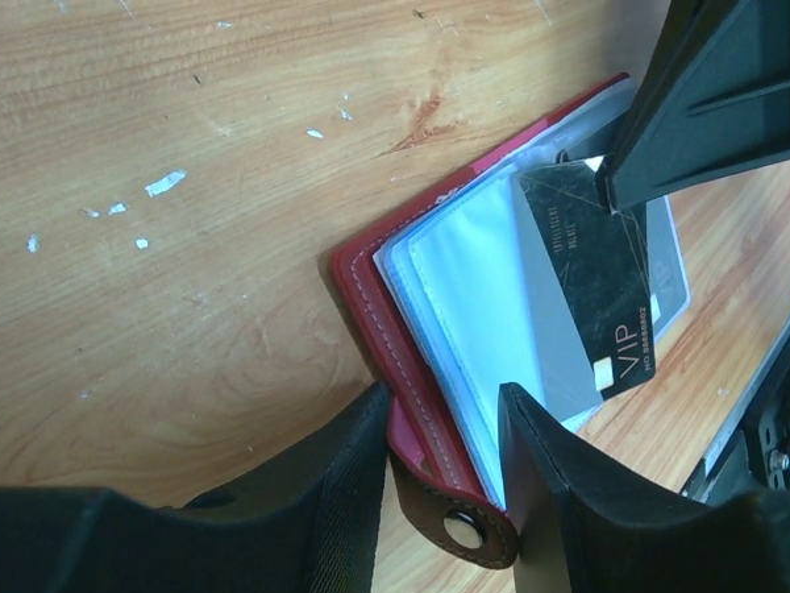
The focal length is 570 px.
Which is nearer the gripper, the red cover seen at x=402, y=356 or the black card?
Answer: red cover
